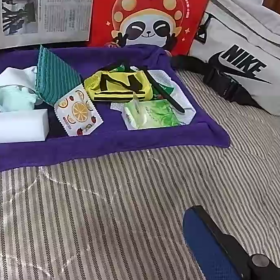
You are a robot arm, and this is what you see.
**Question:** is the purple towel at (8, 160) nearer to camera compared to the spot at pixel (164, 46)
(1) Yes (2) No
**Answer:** (1) Yes

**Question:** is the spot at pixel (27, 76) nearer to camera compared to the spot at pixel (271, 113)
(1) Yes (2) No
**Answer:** (1) Yes

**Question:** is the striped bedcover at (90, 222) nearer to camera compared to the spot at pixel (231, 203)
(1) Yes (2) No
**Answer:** (1) Yes

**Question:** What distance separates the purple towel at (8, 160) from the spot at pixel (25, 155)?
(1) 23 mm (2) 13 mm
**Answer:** (1) 23 mm

